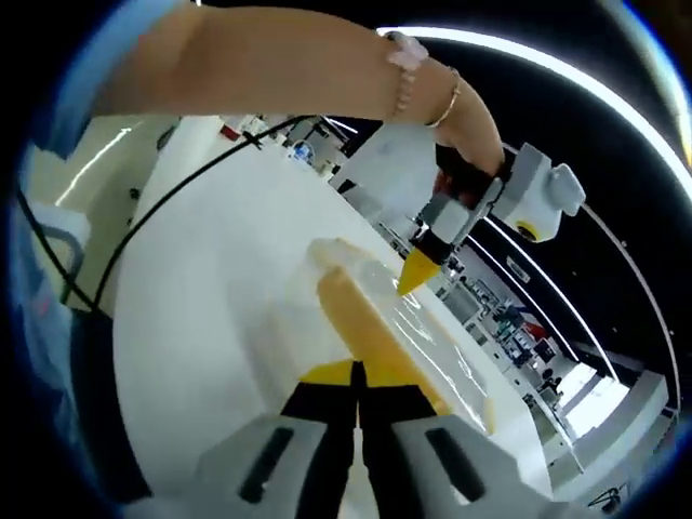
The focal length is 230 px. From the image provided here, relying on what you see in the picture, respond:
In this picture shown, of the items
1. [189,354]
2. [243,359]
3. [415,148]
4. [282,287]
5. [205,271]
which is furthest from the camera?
[415,148]

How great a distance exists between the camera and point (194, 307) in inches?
6.23

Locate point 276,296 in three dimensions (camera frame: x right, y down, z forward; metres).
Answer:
(-0.100, 0.042, 0.264)

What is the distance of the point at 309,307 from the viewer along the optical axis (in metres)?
0.30

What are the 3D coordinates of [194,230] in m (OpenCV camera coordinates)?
(-0.201, -0.039, 0.225)

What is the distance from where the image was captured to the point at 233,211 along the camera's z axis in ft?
1.10

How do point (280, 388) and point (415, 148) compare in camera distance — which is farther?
point (415, 148)

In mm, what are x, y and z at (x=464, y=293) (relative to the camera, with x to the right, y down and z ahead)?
(1137, 330, 2241)

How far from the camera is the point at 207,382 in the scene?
120 mm

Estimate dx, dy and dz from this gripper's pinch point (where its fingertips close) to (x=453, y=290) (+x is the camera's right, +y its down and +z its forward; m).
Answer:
(1.027, 0.245, 2.192)

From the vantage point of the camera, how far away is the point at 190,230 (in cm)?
22.1

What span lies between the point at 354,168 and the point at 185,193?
141.66 inches

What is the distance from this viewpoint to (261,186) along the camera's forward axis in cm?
54.2

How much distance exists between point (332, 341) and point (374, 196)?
10.210 ft

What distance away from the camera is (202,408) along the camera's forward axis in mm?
101

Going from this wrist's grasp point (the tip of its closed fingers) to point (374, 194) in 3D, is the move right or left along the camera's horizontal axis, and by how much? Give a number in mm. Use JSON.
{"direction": "right", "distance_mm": 228}

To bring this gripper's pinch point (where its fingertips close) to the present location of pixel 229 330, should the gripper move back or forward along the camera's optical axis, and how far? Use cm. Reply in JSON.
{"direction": "forward", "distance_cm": 4.6}

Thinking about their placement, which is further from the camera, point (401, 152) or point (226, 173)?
point (401, 152)

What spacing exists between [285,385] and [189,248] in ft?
0.58

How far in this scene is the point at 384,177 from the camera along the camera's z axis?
3.18 metres

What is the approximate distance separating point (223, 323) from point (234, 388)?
63 mm

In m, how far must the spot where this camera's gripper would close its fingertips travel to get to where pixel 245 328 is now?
0.13

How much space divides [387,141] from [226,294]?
3758 mm

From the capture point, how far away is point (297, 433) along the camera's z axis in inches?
1.96

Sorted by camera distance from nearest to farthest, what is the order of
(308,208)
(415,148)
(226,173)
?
1. (226,173)
2. (308,208)
3. (415,148)

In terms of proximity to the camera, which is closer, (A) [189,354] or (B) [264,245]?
(A) [189,354]

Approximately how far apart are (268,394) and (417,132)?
146.66 inches
